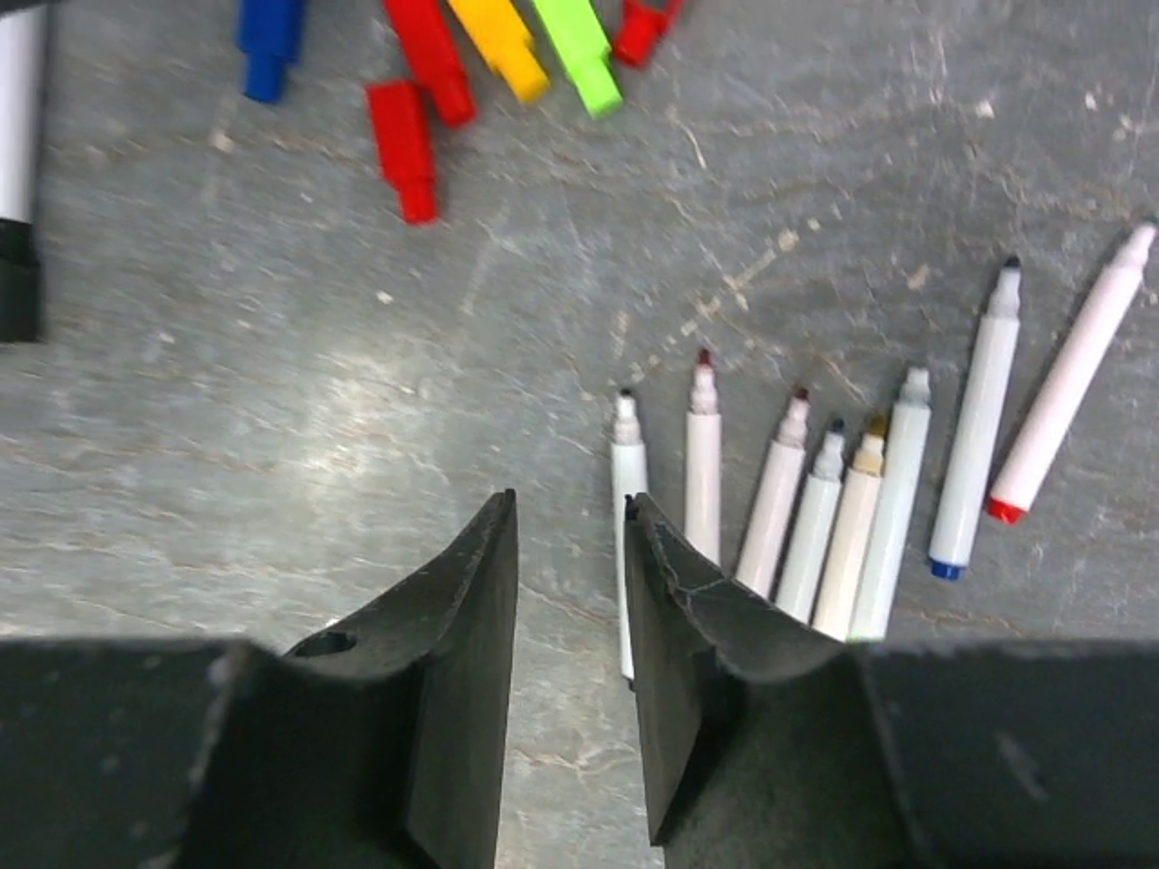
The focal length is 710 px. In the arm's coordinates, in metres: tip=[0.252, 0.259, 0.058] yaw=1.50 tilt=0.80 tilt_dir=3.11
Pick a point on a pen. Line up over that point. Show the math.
Pen: at (1105, 308)
Where the gripper would land: (579, 481)
Gap right in the picture ≈ 0.135 m
Gap up in the picture ≈ 0.046 m
Picture right, in the arm's axes = (cos(yaw), sin(yaw)) = (cos(1.50), sin(1.50)) = (0.071, 0.997)
Picture up, in the arm's axes = (-sin(yaw), cos(yaw)) = (-0.997, 0.071)
Move = gap right · picture right + gap up · picture up = 0.135 · (0.071, 0.997) + 0.046 · (-0.997, 0.071) = (-0.036, 0.138) m
Goal = tip + move = (0.252, 0.259) + (-0.036, 0.138) = (0.216, 0.397) m
Distance to move = √((-0.036)² + 0.138²) = 0.143 m
Already lined up (within 0.02 m)? 0.143 ≥ 0.02, so no
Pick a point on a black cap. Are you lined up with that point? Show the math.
Black cap: at (22, 315)
Where the gripper would land: (579, 481)
Gap right in the picture ≈ -0.153 m
Gap up in the picture ≈ 0.046 m
Picture right, in the arm's axes = (cos(yaw), sin(yaw)) = (cos(1.50), sin(1.50)) = (0.071, 0.997)
Picture up, in the arm's axes = (-sin(yaw), cos(yaw)) = (-0.997, 0.071)
Move = gap right · picture right + gap up · picture up = -0.153 · (0.071, 0.997) + 0.046 · (-0.997, 0.071) = (-0.057, -0.149) m
Goal = tip + move = (0.252, 0.259) + (-0.057, -0.149) = (0.195, 0.110) m
Distance to move = √((-0.057)² + (-0.149)²) = 0.160 m
Lined up (within 0.02 m)? 0.160 ≥ 0.02, so no
